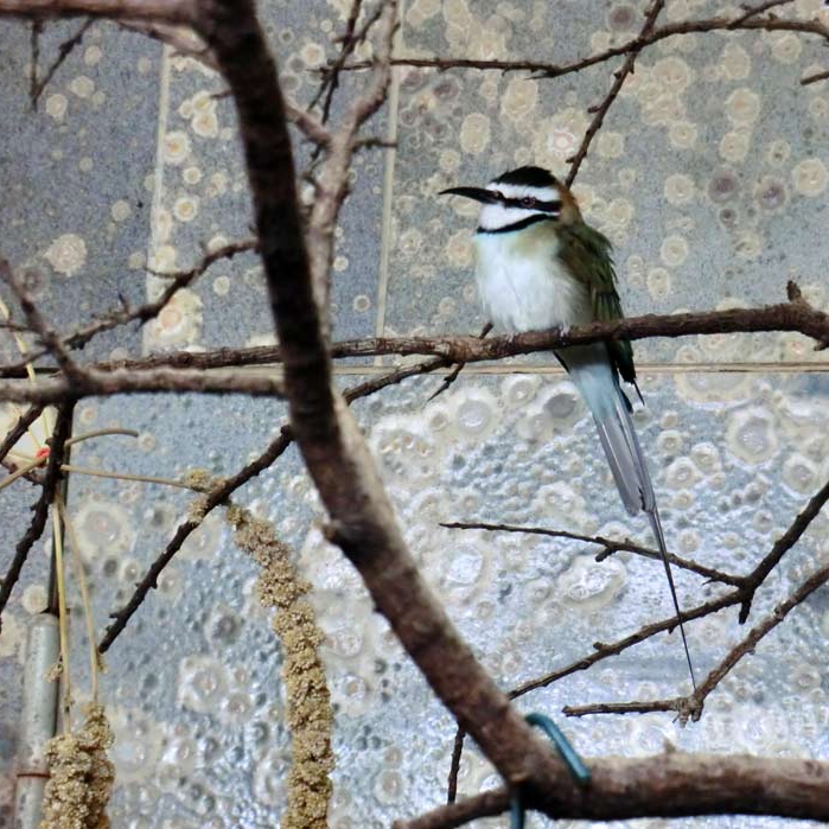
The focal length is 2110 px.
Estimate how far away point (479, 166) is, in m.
1.08
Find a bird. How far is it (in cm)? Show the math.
Position in the image: (565, 294)
Endpoints: (504, 173), (693, 689)
Size in the image = sqrt((693 - 504)**2 + (689 - 173)**2) = 550 px
Physical size ~ 24.5 cm
Distance from the camera = focal length * physical size / size in the image = 2110 * 24.5 / 550 = 94.0 cm
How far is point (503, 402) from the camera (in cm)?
104.9
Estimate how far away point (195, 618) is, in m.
1.04
